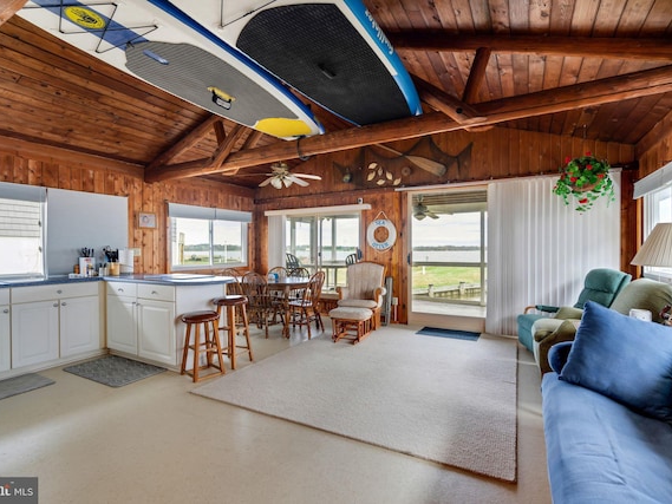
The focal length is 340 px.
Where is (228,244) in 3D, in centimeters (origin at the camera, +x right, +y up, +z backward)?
(-209, 14, -659)

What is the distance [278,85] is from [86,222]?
11.1 feet

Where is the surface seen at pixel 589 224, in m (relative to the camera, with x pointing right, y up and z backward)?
(3.16, 0.34, -4.24)

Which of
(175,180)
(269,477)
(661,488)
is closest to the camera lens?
(661,488)

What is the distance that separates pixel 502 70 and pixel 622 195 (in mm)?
2352

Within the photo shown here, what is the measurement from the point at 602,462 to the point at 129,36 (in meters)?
3.07

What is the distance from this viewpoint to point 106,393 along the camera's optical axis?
296cm

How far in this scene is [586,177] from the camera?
3521 millimetres

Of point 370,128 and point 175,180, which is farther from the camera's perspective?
point 175,180

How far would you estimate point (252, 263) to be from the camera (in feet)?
23.1

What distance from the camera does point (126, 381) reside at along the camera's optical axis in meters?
3.22

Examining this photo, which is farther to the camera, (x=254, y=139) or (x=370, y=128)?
(x=254, y=139)

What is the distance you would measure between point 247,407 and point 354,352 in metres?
1.68

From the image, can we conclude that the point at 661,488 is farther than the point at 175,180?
No

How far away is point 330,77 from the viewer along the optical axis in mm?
2461

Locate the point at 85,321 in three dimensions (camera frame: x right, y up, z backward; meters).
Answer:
(-2.83, -0.79, -3.82)

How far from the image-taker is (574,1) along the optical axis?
2.10 meters

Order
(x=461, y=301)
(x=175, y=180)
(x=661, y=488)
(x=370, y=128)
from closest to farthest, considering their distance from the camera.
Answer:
(x=661, y=488) < (x=370, y=128) < (x=175, y=180) < (x=461, y=301)

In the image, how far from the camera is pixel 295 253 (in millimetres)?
6894

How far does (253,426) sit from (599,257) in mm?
4386

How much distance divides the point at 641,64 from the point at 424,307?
502cm

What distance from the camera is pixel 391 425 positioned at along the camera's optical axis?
7.91 feet

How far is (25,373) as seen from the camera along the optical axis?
133 inches
